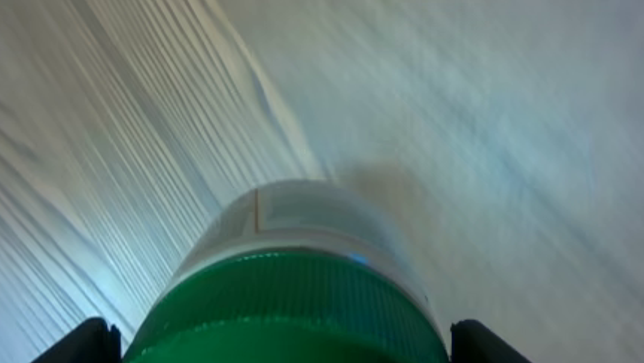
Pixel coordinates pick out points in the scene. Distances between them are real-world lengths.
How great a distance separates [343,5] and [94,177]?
200mm

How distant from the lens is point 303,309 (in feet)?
0.232

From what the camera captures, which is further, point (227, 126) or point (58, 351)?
point (227, 126)

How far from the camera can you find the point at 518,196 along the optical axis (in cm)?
28.4

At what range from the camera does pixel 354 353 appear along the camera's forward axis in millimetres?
69

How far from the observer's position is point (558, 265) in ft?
0.929

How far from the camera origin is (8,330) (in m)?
0.338

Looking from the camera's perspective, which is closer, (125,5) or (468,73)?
(468,73)

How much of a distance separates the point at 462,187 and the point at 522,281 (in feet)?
0.208

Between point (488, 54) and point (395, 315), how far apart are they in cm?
23.9

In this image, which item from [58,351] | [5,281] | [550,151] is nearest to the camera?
[58,351]

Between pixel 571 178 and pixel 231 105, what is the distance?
0.205 m

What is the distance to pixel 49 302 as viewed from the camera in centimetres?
33.2

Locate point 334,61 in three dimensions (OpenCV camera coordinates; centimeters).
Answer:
(0.7, -7.3, 29.5)

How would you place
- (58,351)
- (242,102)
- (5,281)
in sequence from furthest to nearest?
1. (5,281)
2. (242,102)
3. (58,351)

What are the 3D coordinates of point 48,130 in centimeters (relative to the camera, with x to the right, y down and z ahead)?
(-19.1, -3.5, 32.5)

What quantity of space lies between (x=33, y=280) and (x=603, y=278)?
0.366 meters

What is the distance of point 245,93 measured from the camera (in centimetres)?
30.3

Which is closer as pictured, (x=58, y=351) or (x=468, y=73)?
(x=58, y=351)

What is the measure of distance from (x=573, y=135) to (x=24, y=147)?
13.96 inches

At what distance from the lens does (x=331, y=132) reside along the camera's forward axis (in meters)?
0.297

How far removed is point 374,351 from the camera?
0.226 ft

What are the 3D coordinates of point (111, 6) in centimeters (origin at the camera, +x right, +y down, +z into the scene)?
(-14.2, -11.7, 31.3)
